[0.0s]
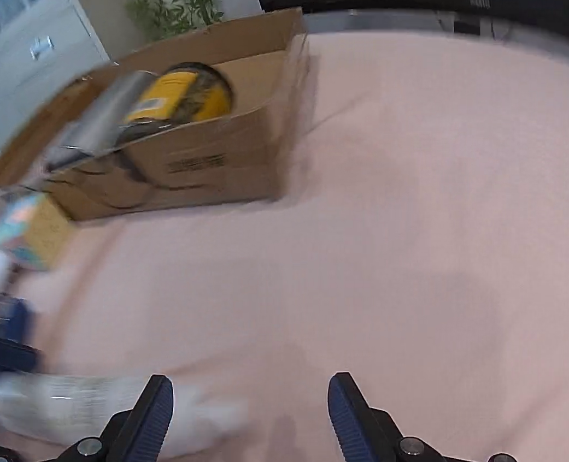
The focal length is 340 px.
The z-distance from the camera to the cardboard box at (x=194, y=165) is 231 mm.
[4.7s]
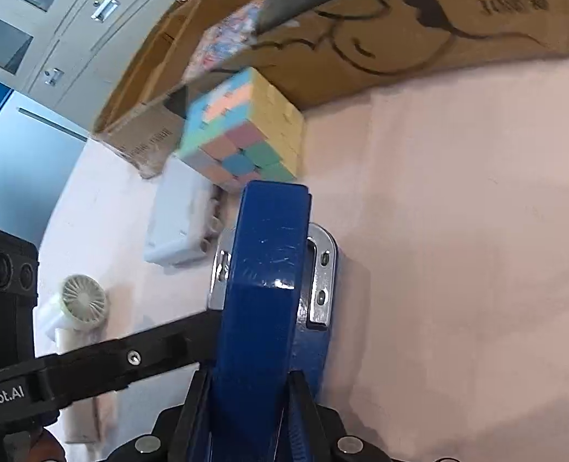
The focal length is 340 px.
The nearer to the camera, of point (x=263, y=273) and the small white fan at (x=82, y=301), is point (x=263, y=273).
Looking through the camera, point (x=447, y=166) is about 158 mm away.
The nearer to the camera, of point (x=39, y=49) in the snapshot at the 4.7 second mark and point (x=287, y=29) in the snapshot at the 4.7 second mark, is point (x=287, y=29) in the snapshot at the 4.7 second mark.
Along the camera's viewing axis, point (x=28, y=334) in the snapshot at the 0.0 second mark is 212 mm out.
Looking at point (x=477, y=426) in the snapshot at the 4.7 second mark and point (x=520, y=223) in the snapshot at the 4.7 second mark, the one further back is point (x=520, y=223) in the snapshot at the 4.7 second mark.
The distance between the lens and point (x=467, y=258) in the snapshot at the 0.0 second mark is 189 mm.
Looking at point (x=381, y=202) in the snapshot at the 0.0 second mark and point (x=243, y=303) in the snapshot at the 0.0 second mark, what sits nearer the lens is point (x=243, y=303) in the snapshot at the 0.0 second mark.
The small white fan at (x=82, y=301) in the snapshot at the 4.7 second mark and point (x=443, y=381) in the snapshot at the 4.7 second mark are 313 mm apart.
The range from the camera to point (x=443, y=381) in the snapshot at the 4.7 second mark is 116 mm.
